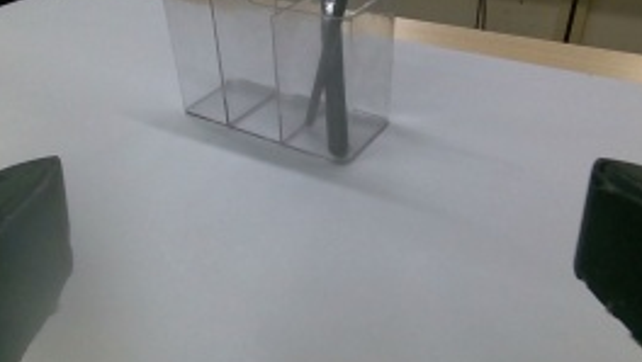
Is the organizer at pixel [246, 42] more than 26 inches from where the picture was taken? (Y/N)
N
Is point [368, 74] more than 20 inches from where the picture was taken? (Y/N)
N
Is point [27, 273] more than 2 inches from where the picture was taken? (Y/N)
Y
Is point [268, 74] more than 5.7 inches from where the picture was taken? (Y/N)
Y
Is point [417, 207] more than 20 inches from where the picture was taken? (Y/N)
N
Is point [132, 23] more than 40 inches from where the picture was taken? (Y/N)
N
